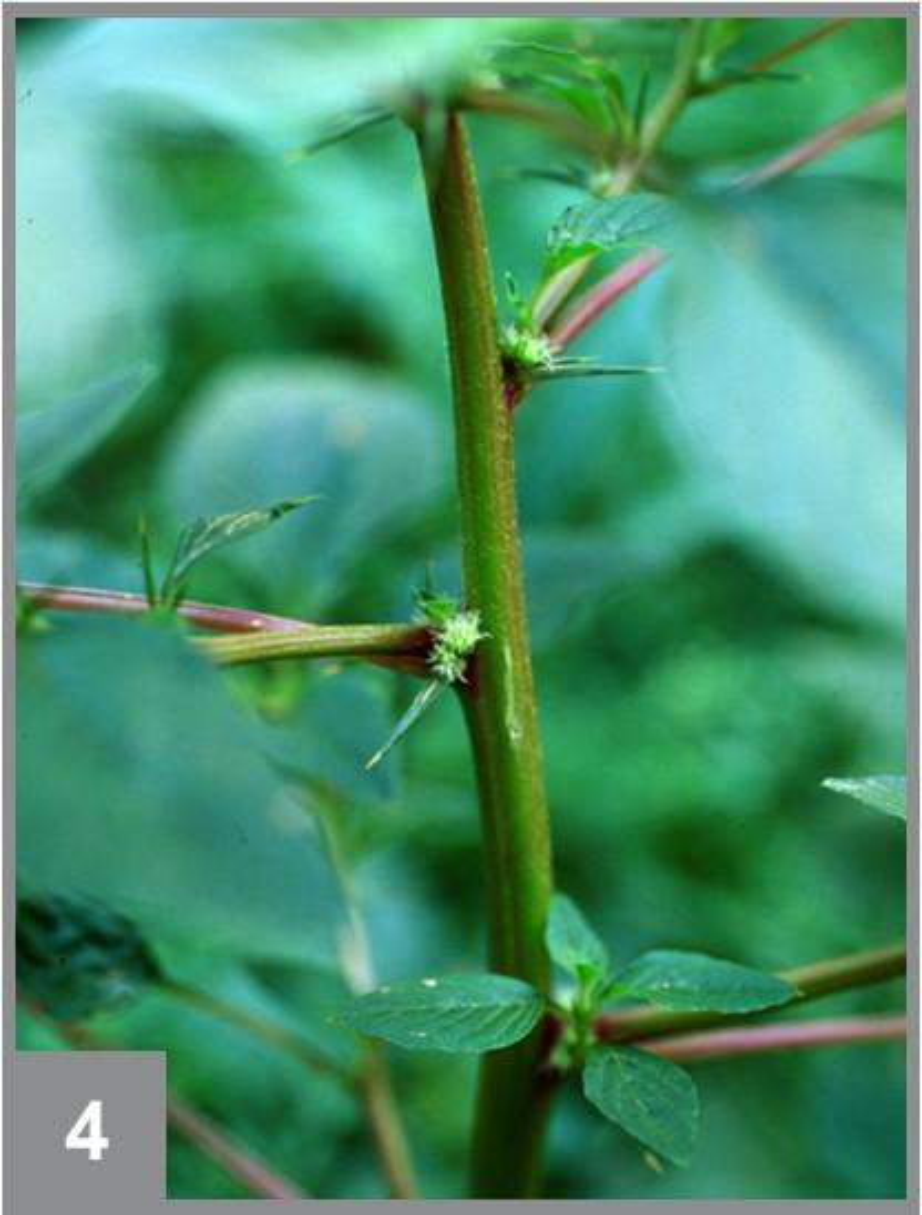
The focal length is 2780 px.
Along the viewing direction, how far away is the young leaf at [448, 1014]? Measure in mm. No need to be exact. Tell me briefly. Approximately 422 mm.
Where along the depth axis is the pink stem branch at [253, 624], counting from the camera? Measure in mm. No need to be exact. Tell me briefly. Depth: 426 mm.
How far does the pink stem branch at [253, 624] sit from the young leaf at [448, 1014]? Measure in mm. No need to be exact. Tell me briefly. Somewhere around 66 mm.
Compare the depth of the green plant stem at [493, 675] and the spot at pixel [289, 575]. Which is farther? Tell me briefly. The spot at pixel [289, 575] lies farther out.
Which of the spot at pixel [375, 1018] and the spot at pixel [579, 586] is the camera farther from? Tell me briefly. I'd go with the spot at pixel [579, 586].
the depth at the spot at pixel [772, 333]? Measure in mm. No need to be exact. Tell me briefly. 434 mm.
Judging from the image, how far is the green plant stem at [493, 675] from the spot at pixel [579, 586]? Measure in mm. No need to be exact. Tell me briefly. About 122 mm, straight-line.
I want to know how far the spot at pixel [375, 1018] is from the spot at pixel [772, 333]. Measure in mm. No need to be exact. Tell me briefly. The distance is about 122 mm.
